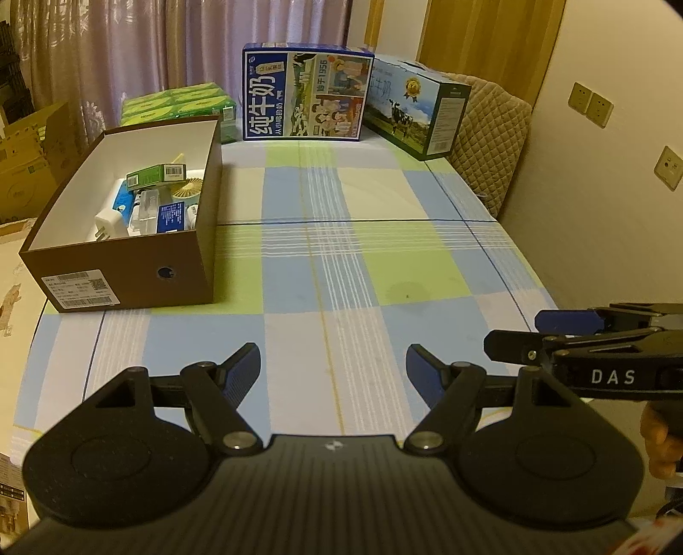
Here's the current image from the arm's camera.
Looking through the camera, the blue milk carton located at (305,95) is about 62.5 cm away.
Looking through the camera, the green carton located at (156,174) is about 42.8 cm away.
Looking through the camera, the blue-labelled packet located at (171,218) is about 37.8 cm away.
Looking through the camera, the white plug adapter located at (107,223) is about 37.5 cm away.
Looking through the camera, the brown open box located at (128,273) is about 30.4 cm away.
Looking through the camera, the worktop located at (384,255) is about 47.8 cm away.
